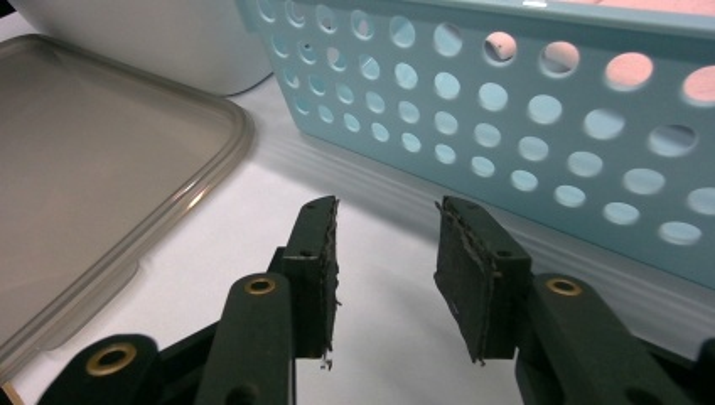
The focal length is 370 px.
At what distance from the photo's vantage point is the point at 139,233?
0.539 ft

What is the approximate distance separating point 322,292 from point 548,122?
0.265ft

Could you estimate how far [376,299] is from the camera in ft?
0.436

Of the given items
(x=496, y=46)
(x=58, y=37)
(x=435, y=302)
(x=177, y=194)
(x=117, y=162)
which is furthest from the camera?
(x=58, y=37)

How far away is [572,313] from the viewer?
0.061 metres

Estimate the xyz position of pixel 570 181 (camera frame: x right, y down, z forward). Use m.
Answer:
(0.068, -0.007, 0.115)

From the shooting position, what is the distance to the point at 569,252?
0.132 metres

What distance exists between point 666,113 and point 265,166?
6.13 inches

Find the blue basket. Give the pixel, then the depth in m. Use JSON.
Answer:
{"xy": [506, 127], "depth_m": 0.115}

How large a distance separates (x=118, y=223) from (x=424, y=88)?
154 mm

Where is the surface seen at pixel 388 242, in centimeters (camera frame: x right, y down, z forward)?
(1.3, 1.6, 14.7)

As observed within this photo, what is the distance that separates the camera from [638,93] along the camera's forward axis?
8.6cm

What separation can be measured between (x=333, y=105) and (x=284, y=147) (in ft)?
0.148

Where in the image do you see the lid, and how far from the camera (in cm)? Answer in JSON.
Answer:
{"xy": [93, 169], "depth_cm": 20.4}

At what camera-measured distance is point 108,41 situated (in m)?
0.254

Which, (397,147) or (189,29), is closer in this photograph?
(397,147)

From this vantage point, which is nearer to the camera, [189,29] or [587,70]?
[587,70]

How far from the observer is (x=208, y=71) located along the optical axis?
0.215 meters

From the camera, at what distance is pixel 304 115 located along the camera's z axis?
0.593ft
